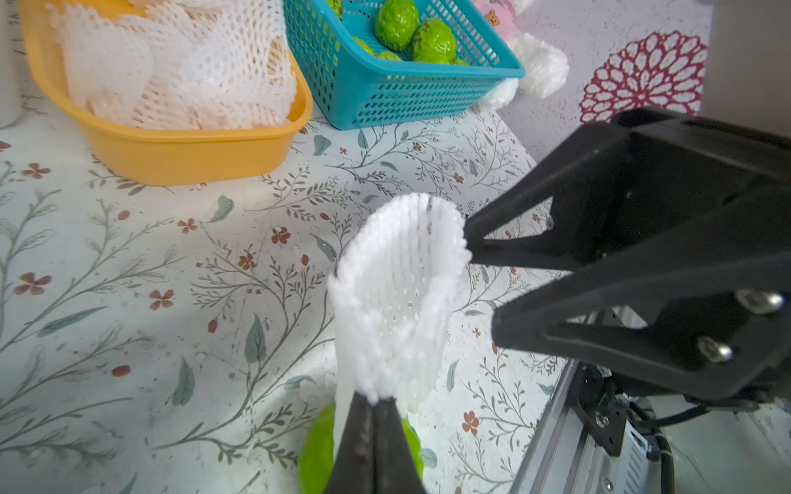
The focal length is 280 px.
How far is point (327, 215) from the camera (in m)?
0.26
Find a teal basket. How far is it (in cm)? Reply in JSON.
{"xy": [369, 91], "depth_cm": 27.3}
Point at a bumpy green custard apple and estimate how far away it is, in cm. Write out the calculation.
Location: (396, 21)
Edges: (374, 25), (418, 25)
Size in the image = 418 − 374 = 44 px
Actual size ≈ 7.0 cm
Depth = focal length × actual size ÷ size in the image = 280 × 7.0 ÷ 44 = 44.5 cm
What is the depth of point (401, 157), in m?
0.35
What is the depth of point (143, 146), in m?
0.17
